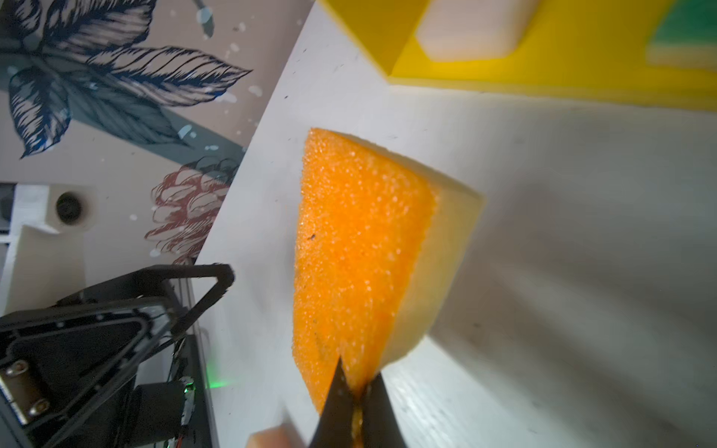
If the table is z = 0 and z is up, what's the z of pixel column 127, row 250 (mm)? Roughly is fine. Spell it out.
One hundred four millimetres
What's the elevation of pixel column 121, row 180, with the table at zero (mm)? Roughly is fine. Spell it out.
One hundred fifty-two millimetres
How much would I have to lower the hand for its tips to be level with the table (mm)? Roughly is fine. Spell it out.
Eighty-three millimetres
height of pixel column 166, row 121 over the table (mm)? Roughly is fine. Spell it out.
One hundred twenty-six millimetres
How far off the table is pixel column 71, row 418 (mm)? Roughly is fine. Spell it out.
One hundred forty-three millimetres
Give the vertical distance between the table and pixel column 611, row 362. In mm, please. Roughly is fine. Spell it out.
Zero millimetres
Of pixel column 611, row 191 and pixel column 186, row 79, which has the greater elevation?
Pixel column 186, row 79
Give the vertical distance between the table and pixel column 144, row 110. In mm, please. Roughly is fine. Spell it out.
One hundred sixty millimetres
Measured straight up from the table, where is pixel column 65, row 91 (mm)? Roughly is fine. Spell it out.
Two hundred fifty millimetres
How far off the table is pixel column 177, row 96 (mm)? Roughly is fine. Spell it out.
One hundred twenty-five millimetres
